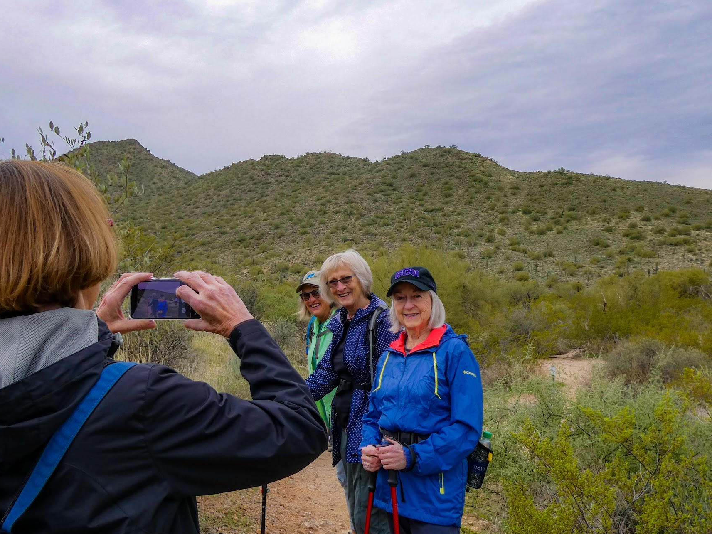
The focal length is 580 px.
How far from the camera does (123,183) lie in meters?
4.59

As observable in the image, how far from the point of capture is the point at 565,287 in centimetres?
1725

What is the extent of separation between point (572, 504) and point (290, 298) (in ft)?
41.0

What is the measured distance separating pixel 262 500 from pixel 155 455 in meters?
2.96

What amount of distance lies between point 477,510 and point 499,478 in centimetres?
40

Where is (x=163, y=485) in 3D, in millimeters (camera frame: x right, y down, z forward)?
(-354, 403, 1065)

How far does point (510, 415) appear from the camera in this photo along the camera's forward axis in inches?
242

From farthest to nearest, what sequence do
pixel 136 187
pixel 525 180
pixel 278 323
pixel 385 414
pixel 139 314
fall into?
pixel 525 180 → pixel 278 323 → pixel 136 187 → pixel 385 414 → pixel 139 314

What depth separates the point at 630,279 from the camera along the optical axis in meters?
15.2

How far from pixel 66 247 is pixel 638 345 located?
33.4ft

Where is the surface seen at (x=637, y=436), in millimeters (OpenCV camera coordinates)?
(2166, 1302, 4362)

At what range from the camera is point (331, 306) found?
420cm

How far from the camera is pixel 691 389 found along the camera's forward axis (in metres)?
5.37

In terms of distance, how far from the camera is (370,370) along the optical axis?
3405mm

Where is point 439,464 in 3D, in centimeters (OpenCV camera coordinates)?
(39, 92, 265)

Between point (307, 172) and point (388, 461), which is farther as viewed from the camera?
point (307, 172)

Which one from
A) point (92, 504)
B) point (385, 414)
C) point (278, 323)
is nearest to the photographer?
point (92, 504)

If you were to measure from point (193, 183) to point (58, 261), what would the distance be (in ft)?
158

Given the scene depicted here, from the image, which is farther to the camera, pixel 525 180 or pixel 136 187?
pixel 525 180

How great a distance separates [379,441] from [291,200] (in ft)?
118

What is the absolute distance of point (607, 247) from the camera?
25.8 meters

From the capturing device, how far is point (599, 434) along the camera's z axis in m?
4.79
